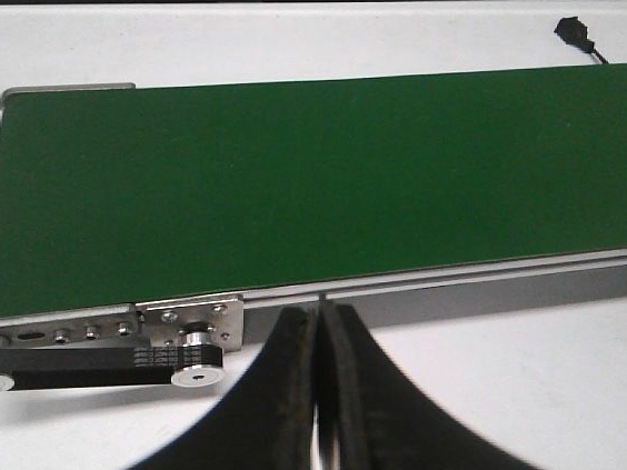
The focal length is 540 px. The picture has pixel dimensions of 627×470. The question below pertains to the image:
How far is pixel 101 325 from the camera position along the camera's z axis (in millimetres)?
268

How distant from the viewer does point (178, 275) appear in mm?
280

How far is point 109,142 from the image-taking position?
0.32 metres

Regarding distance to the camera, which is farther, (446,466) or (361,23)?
(361,23)

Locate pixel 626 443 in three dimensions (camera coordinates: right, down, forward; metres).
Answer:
(0.183, 0.122, 0.325)

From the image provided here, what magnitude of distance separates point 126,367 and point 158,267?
5.1 cm

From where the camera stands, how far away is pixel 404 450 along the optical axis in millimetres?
68

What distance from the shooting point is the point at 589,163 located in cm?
34.8

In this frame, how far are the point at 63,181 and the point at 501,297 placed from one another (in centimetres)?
28.3

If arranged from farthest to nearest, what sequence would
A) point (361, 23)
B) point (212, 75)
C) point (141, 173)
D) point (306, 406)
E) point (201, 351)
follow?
1. point (361, 23)
2. point (212, 75)
3. point (141, 173)
4. point (201, 351)
5. point (306, 406)

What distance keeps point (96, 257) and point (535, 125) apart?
0.28 meters

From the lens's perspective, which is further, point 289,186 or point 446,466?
point 289,186

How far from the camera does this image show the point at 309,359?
0.10 m

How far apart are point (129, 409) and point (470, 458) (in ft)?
0.92

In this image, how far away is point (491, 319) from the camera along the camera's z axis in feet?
1.18

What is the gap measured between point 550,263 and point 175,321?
0.21 meters

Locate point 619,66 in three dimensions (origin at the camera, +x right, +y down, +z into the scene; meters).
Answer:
(0.223, -0.123, 0.396)

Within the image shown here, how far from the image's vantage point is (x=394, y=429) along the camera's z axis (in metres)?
0.07

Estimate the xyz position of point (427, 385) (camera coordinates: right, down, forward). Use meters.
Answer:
(0.069, 0.090, 0.333)

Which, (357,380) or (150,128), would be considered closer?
(357,380)

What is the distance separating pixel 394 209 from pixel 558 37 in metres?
0.34

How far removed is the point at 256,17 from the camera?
506 millimetres

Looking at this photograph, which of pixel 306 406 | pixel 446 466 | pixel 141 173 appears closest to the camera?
pixel 446 466
